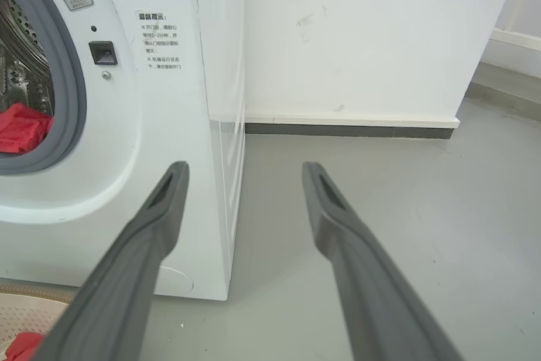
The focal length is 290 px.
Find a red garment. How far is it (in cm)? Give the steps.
Position in the image: (12, 130)
Edges: (10, 107), (18, 153)
Size in pixels = √((18 - 10)² + (153 - 107)²) = 47 px
True size ≈ 6.7 cm
Depth = focal length × true size / size in pixels = 290 × 6.7 / 47 = 41.3 cm
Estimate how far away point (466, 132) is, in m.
0.976
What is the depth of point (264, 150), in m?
0.952
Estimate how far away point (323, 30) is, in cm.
78.8
